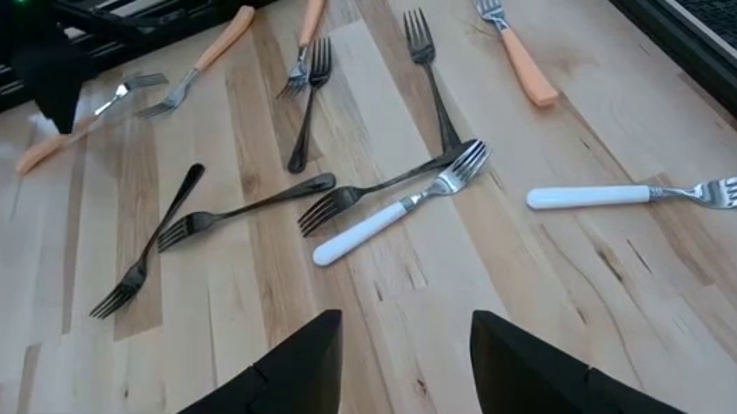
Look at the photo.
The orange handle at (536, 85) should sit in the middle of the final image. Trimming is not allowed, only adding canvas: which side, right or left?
Right.

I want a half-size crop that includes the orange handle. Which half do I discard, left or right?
Left.

